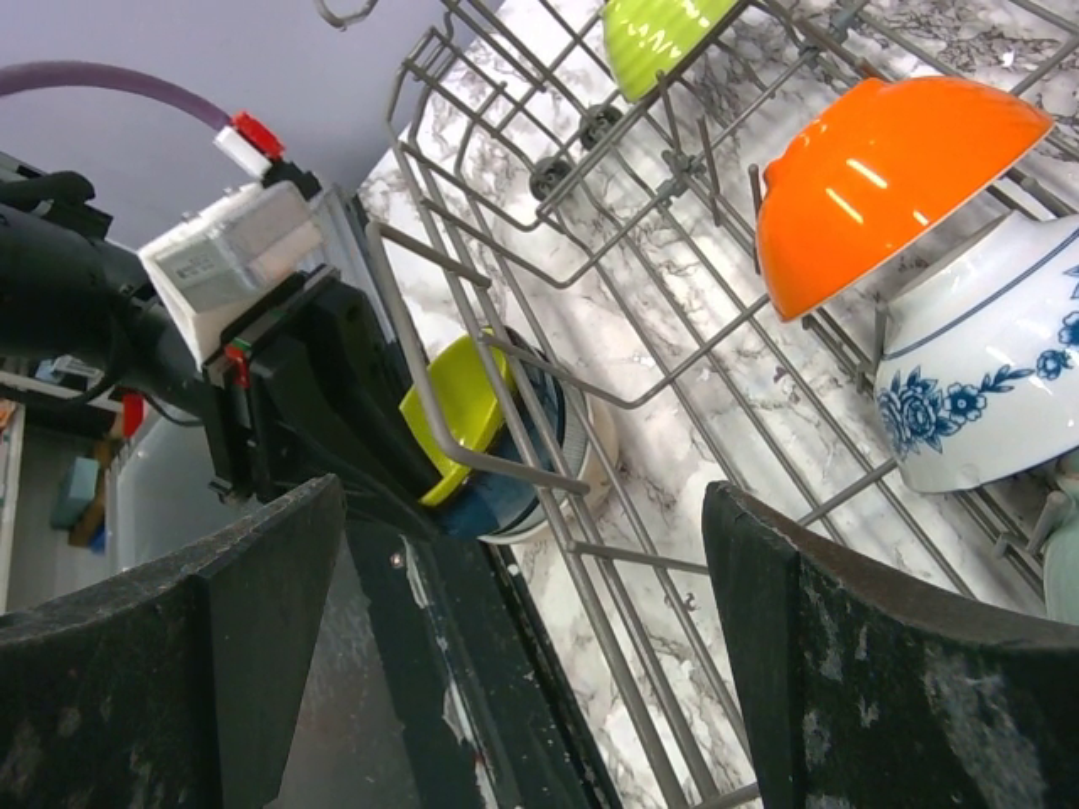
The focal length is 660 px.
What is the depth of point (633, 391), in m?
0.427
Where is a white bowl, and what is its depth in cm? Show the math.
Location: (980, 366)
Edges: (977, 235), (977, 486)
Span in pixels = 486 − 235 = 251 px
Actual span ≈ 7.9 cm
Distance from the camera = focal length × actual span ÷ span in pixels = 660 × 7.9 ÷ 251 = 20.8 cm
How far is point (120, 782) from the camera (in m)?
0.074
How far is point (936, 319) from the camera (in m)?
0.209
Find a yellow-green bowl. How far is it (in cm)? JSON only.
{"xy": [649, 34], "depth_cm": 35.5}
